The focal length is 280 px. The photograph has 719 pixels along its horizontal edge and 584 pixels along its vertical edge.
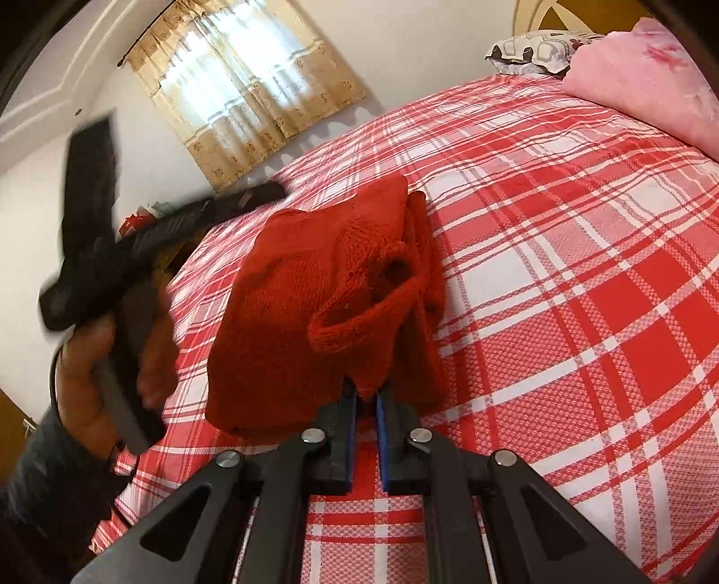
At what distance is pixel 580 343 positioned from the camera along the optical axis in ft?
0.326

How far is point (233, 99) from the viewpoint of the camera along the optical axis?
1475 millimetres

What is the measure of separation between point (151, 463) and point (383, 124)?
40.40 inches

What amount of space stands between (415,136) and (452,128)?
3.37 inches

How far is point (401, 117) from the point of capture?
0.750m

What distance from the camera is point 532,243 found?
16.2 centimetres

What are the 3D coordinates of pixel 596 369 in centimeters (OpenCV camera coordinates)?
(10.2, 2.6, 8.6)

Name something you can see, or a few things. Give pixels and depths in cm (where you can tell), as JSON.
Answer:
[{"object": "curtained window", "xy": [242, 72]}, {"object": "bedspread", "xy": [561, 270], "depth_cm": 13.4}, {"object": "red knitted garment", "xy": [292, 315]}]

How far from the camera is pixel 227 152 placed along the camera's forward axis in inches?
70.88

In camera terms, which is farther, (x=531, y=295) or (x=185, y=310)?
(x=185, y=310)

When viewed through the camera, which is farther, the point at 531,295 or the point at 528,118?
the point at 528,118

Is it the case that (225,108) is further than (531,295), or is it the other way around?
(225,108)

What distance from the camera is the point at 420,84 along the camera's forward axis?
146.2 cm

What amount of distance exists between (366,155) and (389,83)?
5.277 ft

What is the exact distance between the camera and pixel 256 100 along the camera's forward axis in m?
1.496

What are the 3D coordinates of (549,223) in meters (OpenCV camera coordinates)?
(0.138, -0.064, 0.163)

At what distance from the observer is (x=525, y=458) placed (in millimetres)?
84

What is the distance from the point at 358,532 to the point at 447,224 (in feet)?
0.787
